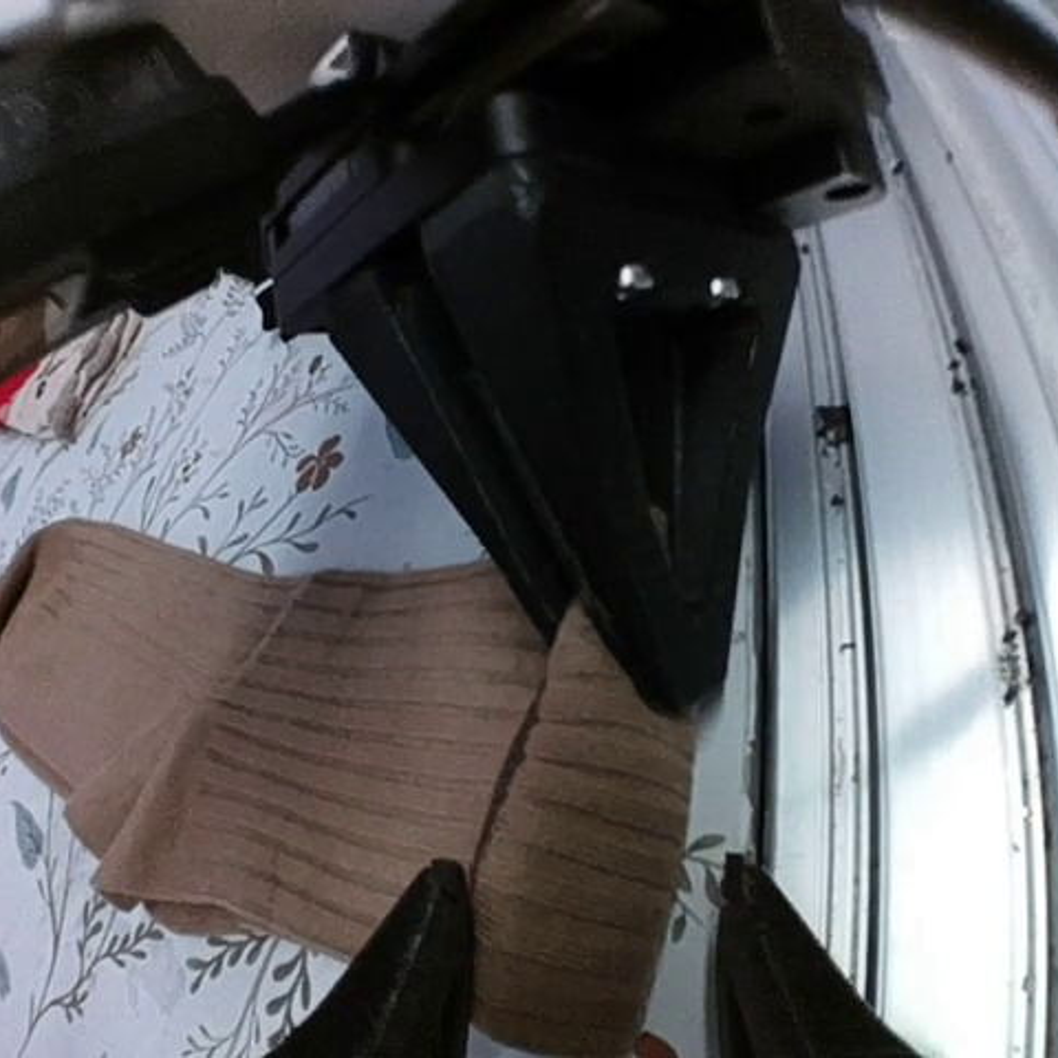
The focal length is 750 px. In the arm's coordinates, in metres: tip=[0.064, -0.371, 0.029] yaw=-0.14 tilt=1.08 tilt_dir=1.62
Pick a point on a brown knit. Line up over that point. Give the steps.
Brown knit: pixel (267, 748)
Spot straight below the gripper: (596, 900)
Gap right in the picture ≈ -0.081 m
Gap up in the picture ≈ 0.033 m
Picture right, in the arm's axes = (cos(yaw), sin(yaw)) = (cos(-0.14), sin(-0.14)) = (0.990, -0.140)
Picture up, in the arm's axes = (-sin(yaw), cos(yaw)) = (0.140, 0.990)
Move = gap right * picture right + gap up * picture up = -0.081 * (0.990, -0.140) + 0.033 * (0.140, 0.990) = (-0.076, 0.044) m
Goal = tip + move = (0.064, -0.371) + (-0.076, 0.044) = (-0.012, -0.327) m
Distance to move = sqrt((-0.076)^2 + 0.044^2) = 0.088 m
Lined up already (within 0.02 m)? 0.088 >= 0.02, so no
